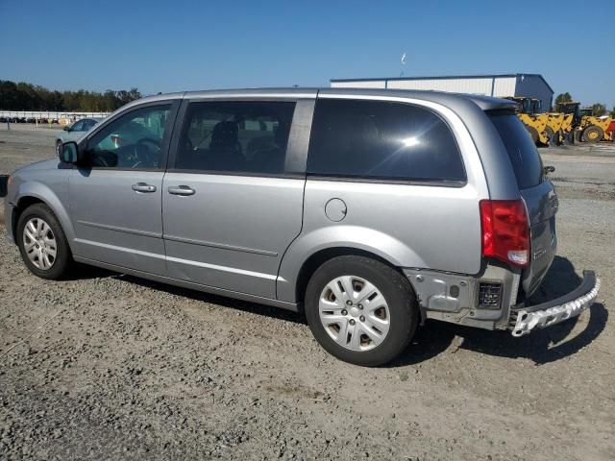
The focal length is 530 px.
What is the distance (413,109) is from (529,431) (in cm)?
206

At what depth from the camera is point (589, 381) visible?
11.6ft

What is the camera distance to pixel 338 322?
3.67 m

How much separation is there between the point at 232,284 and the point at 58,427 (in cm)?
161

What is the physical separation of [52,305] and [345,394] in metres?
2.81

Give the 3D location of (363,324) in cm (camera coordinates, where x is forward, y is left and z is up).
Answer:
(359, -38, -63)

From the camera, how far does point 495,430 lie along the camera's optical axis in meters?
2.97

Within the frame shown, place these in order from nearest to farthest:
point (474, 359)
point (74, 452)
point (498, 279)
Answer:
point (74, 452) → point (498, 279) → point (474, 359)

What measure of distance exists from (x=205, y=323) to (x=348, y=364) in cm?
131

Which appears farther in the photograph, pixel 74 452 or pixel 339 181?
pixel 339 181

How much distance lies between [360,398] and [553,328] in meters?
2.01

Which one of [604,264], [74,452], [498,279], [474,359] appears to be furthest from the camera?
[604,264]

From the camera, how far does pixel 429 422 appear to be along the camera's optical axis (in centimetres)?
305

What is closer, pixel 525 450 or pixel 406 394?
pixel 525 450

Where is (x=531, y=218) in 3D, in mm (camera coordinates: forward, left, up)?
(3363, -1419, 76)

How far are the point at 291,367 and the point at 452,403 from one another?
3.56ft

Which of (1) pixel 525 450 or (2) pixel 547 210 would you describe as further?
(2) pixel 547 210

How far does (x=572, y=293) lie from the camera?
3.62 metres

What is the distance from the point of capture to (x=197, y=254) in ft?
13.9

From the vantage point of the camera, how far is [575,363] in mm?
3783

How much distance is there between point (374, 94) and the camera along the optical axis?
3.66m

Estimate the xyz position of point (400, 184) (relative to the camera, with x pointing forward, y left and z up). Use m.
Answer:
(3.39, -0.59, 0.29)

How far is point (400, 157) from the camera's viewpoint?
135 inches
